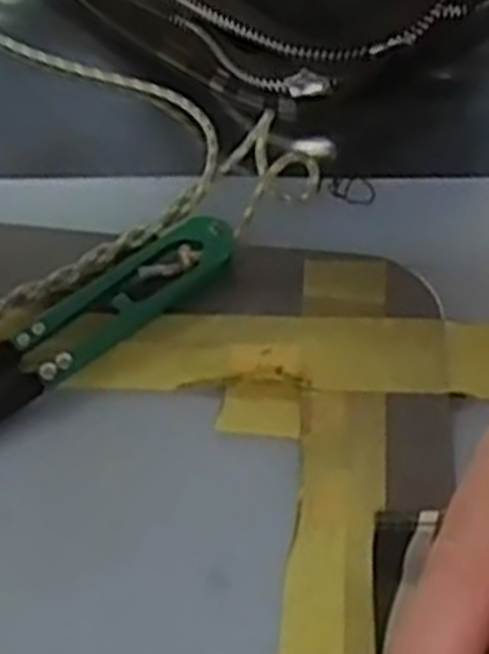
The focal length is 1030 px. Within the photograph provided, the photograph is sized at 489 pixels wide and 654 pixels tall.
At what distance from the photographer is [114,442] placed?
28.6cm

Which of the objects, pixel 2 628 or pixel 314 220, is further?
pixel 314 220

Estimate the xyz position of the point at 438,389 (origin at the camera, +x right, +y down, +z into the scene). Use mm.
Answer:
(53, 17, 285)

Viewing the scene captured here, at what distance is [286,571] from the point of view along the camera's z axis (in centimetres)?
26.2

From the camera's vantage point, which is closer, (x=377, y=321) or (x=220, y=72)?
(x=377, y=321)

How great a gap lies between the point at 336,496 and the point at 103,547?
0.197 feet

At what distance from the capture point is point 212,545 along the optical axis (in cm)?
26.9

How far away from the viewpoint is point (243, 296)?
12.30 inches

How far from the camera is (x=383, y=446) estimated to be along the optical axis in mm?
277

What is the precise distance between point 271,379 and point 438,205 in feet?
0.271

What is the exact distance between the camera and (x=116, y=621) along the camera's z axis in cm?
26.2

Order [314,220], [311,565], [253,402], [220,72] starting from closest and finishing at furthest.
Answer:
[311,565] → [253,402] → [314,220] → [220,72]

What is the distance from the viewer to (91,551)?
0.273 meters

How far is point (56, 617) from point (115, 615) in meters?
0.014

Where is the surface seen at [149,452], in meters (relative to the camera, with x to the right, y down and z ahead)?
(-0.025, 0.033, 0.284)

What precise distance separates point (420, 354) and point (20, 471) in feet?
0.370

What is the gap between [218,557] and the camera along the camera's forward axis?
0.267m

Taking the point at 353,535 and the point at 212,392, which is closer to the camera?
the point at 353,535

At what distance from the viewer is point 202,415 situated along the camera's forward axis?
289 mm

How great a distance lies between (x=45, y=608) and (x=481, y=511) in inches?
5.58

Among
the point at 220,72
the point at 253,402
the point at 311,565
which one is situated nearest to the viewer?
the point at 311,565

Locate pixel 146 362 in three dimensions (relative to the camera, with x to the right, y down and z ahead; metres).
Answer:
(-0.028, 0.010, 0.299)

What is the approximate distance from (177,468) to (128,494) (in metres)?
0.014
